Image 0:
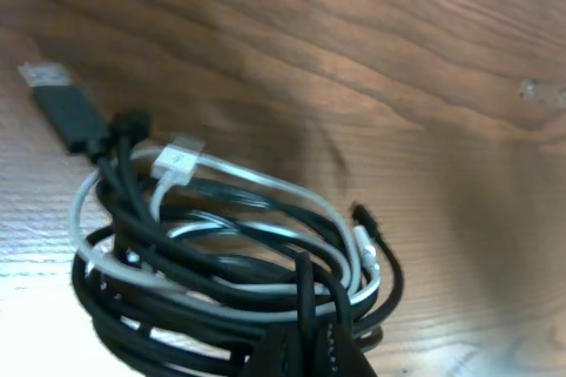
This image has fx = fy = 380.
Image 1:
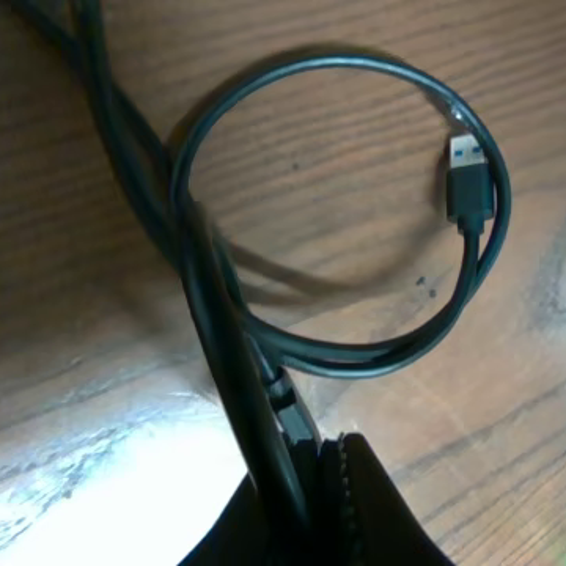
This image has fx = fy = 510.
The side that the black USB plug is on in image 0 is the left.
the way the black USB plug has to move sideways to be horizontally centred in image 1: left.
